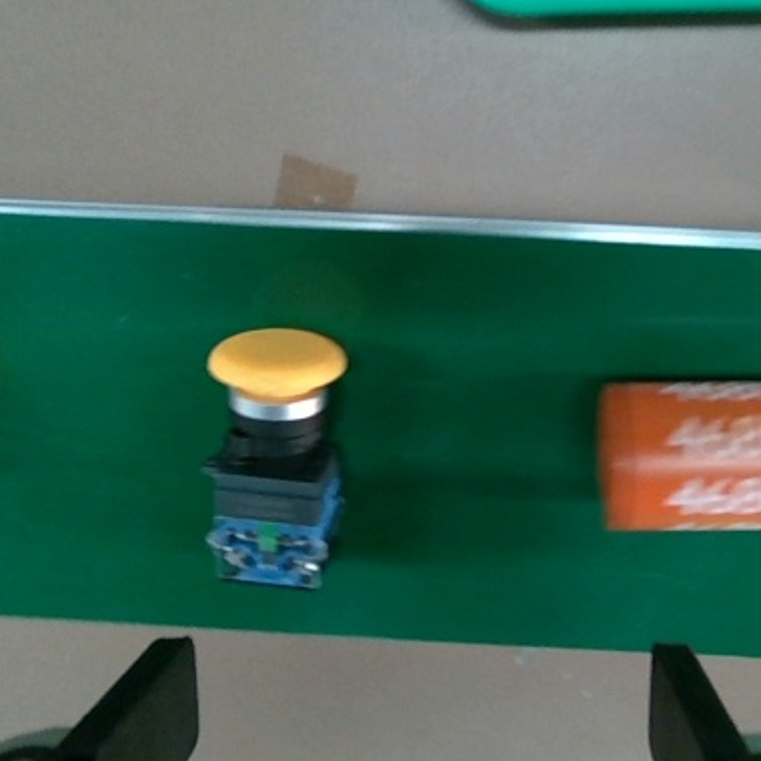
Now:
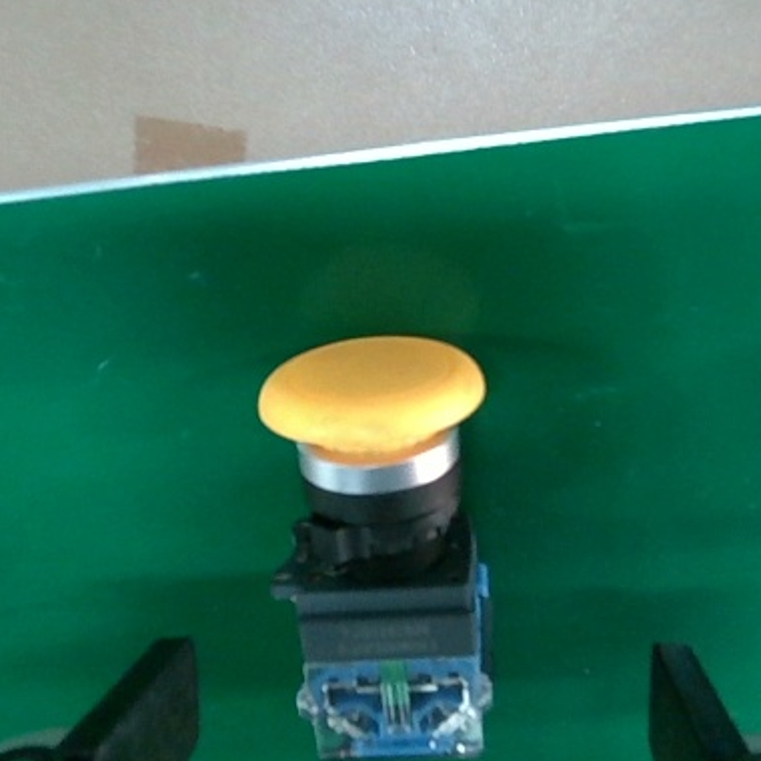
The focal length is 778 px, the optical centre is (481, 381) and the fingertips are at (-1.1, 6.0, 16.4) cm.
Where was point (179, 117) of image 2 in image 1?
[314, 159]
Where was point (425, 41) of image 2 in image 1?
[489, 137]
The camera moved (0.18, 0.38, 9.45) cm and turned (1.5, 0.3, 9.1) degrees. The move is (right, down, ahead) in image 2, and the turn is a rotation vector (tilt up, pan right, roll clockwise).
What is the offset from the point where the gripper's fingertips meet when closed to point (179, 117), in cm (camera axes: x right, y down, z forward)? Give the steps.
Match in image 1: (314, 159)
Lens distortion: small
Without the rotation = (314, 159) rotated by (-1.5, -0.3, -9.1) degrees = (280, 210)
Parallax in x = 280 - 179 = 101 px
Pixels from centre = 280 - 481 = -201 px
Depth = (focal length * move right - pixels from centre * move ahead) / parallax = (778 * 0.18 - (-201) * 9.45) / 101 = (140.04 - (-1899.45)) / 101 = 2039.49 / 101 = 20.2 cm
Right of the camera = (x - centre x) * depth / focal length = (179 - 481) * 20.2 / 778 = -7.8 cm
Down from the camera = (y - centre y) * depth / focal length = (117 - 381) * 20.2 / 778 = -6.9 cm
From the fingertips = (right, down, depth) - fingertips = (-7.8, -6.9, 20.2) - (-1.1, 6.0, 16.4) = (-6.7, -12.9, 3.8) cm
If I closed now, would that point be between the fingertips? no
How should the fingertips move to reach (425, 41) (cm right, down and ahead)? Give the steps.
Match in image 1: (489, 137)
Lens distortion: small
Without the rotation = (489, 137) rotated by (-1.5, -0.3, -9.1) degrees = (448, 161)
Parallax in y = 161 - 41 = 120 px
Pixels from centre = 161 - 381 = -220 px
Depth = (focal length * move down - pixels from centre * move ahead) / parallax = (778 * 0.38 - (-220) * 9.45) / 120 = (295.64 - (-2079)) / 120 = 2374.64 / 120 = 19.8 cm
Right of the camera = (x - centre x) * depth / focal length = (425 - 481) * 19.8 / 778 = -1.4 cm
Down from the camera = (y - centre y) * depth / focal length = (41 - 381) * 19.8 / 778 = -8.7 cm
From the fingertips = (right, down, depth) - fingertips = (-1.4, -8.7, 19.8) - (-1.1, 6.0, 16.4) = (-0.3, -14.7, 3.4) cm
If I closed now, would that point be between the fingertips? no
